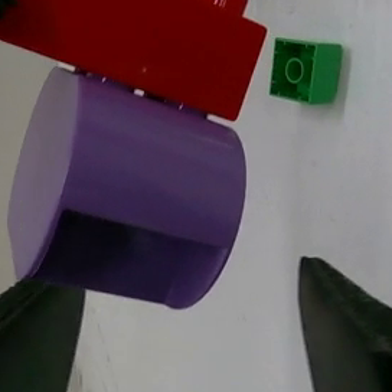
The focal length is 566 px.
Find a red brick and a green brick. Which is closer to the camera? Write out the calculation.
Red brick: at (120, 14), depth ≈ 9.6 cm
Green brick: at (304, 71), depth ≈ 29.8 cm
Compare the depths: 9.6 < 29.8
Closer to the camera: red brick
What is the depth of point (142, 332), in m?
0.530
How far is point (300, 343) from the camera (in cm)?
36.0
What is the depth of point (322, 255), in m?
0.335
